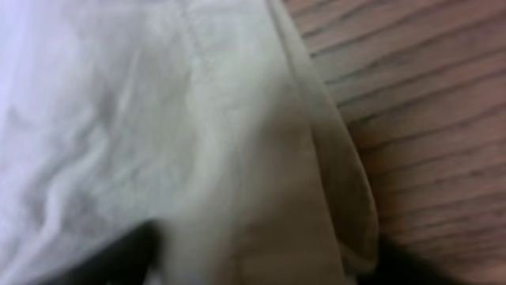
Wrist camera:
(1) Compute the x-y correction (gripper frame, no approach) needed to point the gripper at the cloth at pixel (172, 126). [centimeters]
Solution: You'd move 3.5 cm left and 3.0 cm up.
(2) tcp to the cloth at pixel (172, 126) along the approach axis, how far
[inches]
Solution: Roughly 1.4 in.
